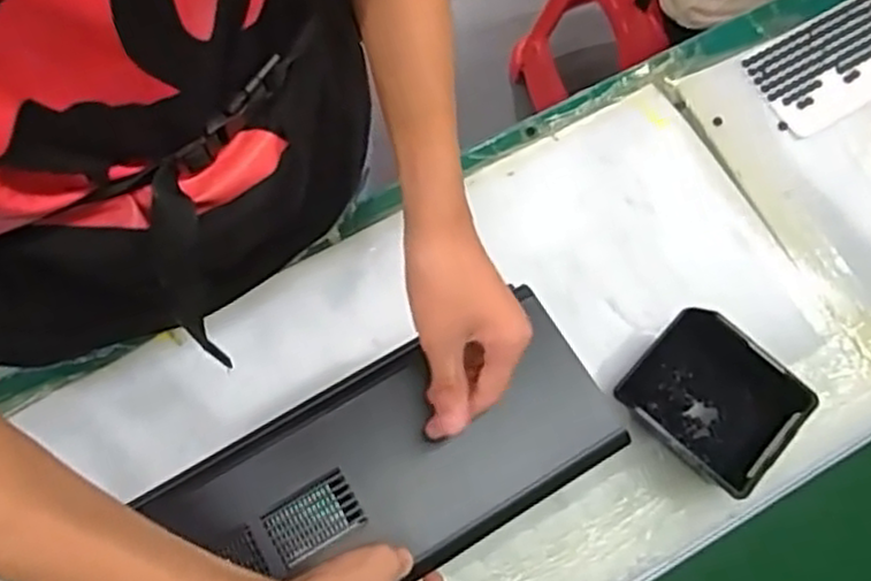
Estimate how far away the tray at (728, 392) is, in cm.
70.6
